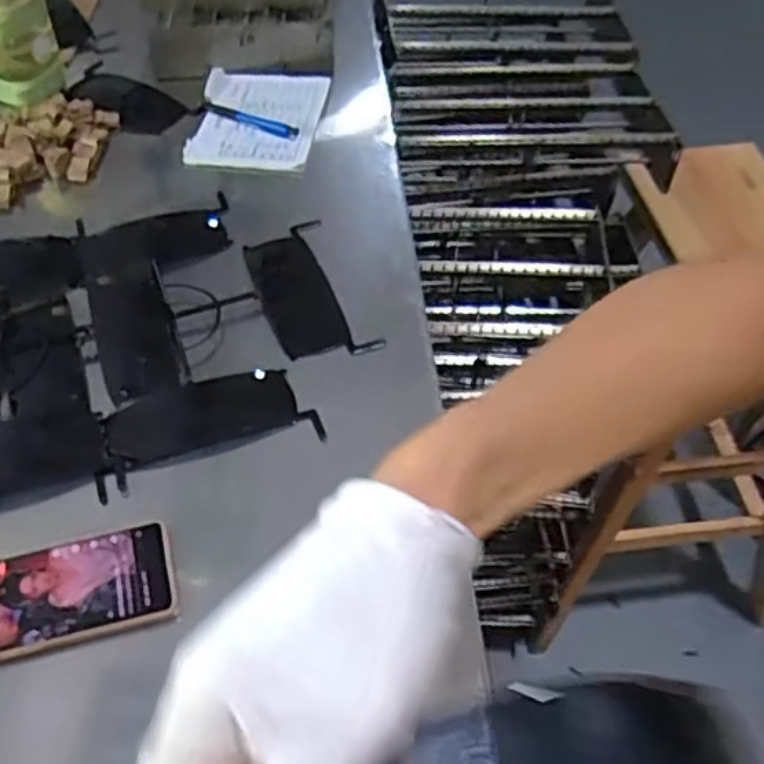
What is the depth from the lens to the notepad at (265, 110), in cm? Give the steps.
Opposite edges: (186, 141), (314, 141)
Actual span across the view: about 14.2 cm
Span in pixels = 314 - 186 = 128 px
Focal length: about 820 px
Depth = focal length * actual span / span in pixels = 820 * 14.2 / 128 = 91.0 cm
